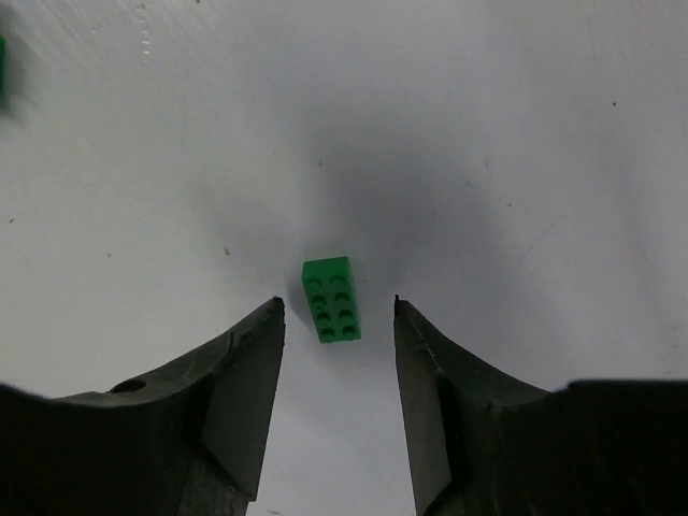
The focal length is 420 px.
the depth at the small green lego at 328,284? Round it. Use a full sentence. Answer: The depth at the small green lego at 328,284 is 15 centimeters.
